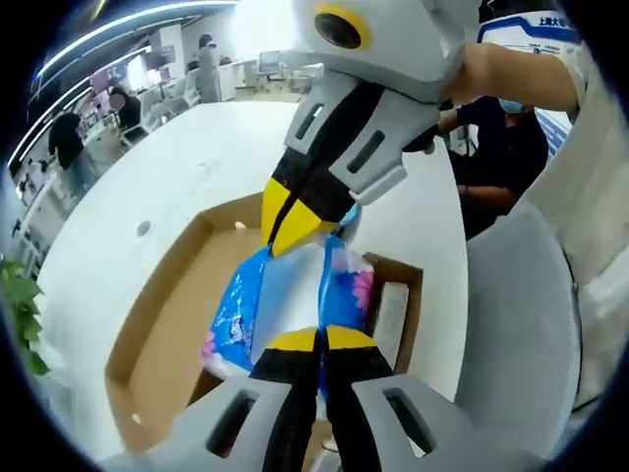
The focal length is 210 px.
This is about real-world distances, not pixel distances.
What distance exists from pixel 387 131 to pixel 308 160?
0.157 ft

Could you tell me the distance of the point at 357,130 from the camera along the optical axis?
11.3 centimetres

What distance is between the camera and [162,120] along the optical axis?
1.831m

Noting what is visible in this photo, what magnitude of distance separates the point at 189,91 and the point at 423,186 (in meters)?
3.204

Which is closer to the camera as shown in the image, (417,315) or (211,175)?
(417,315)

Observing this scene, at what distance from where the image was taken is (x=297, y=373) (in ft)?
0.207

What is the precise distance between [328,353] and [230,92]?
4.528m

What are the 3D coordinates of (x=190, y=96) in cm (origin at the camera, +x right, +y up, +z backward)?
(-187.8, 194.6, -201.5)

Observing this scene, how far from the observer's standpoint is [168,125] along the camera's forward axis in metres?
0.658

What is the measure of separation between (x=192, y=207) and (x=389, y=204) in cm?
37.7

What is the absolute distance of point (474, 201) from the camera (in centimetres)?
71.8

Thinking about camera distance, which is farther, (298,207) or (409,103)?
(298,207)

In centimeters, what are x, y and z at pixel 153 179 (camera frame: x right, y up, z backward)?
(-45.0, 14.5, -40.4)

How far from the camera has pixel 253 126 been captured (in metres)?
0.563

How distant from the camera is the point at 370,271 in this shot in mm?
154

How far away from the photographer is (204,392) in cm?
12.0

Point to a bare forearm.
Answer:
(517,73)
